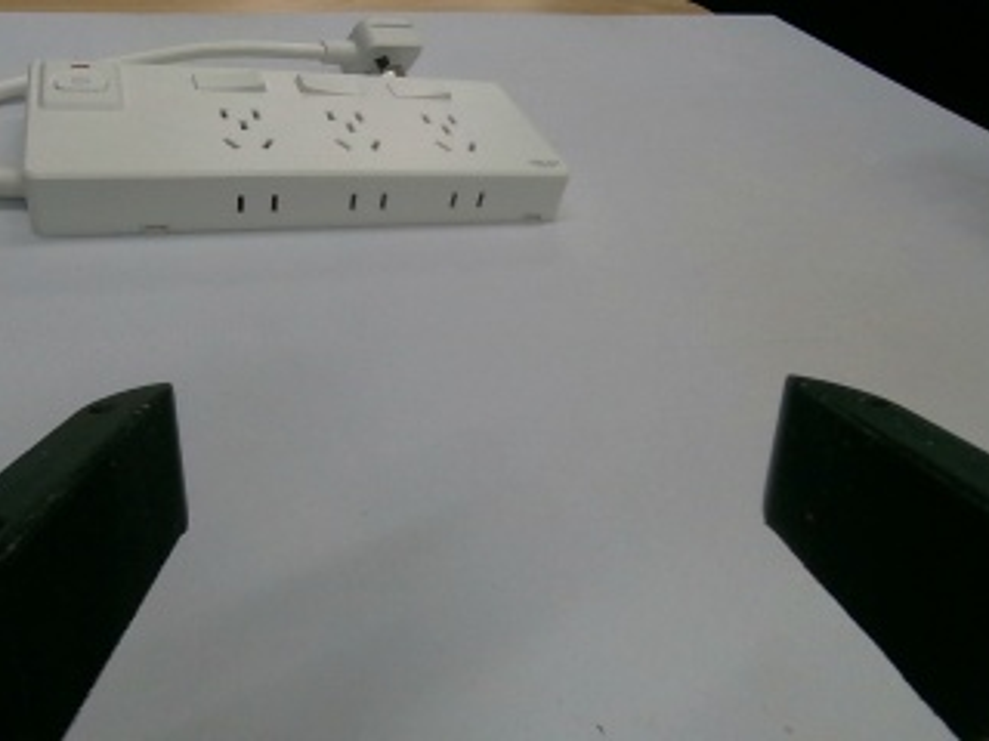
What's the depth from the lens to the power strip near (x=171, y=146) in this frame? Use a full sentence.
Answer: The range from the camera to the power strip near (x=171, y=146) is 9.7 inches.
